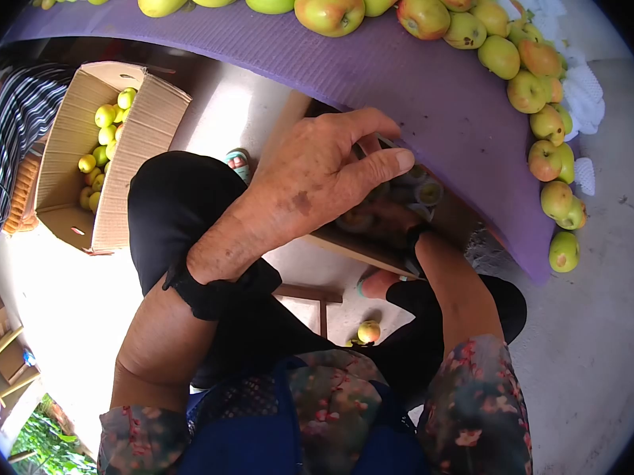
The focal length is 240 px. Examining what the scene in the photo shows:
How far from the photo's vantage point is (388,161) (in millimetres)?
151

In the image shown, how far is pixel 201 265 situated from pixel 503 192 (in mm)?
348

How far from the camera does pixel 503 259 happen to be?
1.580 feet

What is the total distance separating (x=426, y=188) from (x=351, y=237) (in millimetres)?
235

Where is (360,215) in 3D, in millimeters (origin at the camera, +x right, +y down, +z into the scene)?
(94, -48, 514)

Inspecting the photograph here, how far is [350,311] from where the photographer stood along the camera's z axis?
0.739 m

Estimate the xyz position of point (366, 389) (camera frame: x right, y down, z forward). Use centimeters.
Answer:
(5.4, 16.2, 22.1)

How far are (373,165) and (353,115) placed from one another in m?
0.036

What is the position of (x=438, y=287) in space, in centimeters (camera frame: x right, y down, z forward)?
(17.1, 6.9, 30.7)

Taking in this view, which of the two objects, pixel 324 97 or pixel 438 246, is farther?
pixel 438 246

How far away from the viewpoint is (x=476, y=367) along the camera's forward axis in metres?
0.168

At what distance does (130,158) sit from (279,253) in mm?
448

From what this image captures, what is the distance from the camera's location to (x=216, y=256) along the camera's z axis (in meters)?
0.143

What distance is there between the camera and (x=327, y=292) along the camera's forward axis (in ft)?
2.282

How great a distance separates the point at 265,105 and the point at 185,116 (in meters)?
0.228

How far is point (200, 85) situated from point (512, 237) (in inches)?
30.95

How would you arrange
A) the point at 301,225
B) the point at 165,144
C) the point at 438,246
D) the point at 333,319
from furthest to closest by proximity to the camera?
the point at 333,319, the point at 165,144, the point at 438,246, the point at 301,225

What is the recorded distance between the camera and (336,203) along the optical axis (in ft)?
0.471

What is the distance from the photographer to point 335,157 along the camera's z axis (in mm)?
140

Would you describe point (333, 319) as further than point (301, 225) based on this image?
Yes

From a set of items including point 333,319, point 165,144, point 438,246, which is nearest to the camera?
point 438,246

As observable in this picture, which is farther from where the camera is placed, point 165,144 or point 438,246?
point 165,144

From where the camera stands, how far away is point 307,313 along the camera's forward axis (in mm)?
721
